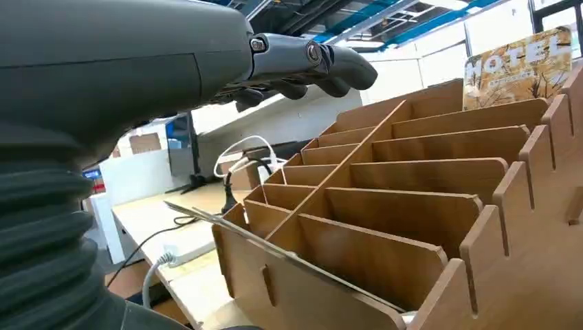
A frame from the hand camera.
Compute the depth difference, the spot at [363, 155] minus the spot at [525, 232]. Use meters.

about 0.093 m

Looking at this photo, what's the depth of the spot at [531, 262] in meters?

about 0.112 m

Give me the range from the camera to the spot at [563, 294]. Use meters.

about 0.128 m

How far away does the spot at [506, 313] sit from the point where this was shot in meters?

about 0.102 m

